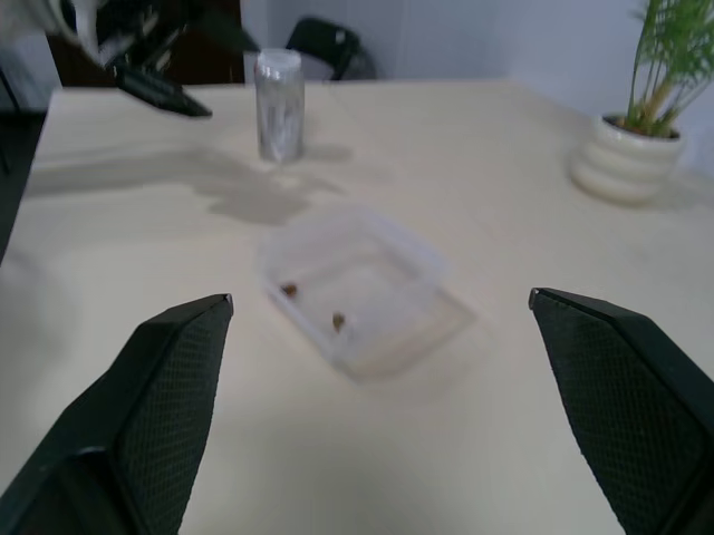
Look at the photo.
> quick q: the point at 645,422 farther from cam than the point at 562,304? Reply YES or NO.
NO
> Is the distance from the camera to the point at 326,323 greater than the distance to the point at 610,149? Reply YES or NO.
NO
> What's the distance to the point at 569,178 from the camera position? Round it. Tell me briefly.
The point at 569,178 appears at a camera distance of 53cm.
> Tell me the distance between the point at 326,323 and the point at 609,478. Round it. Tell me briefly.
The real-world distance between the point at 326,323 and the point at 609,478 is approximately 24cm.
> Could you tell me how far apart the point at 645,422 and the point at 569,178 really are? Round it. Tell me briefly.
Between the point at 645,422 and the point at 569,178, the distance is 53cm.
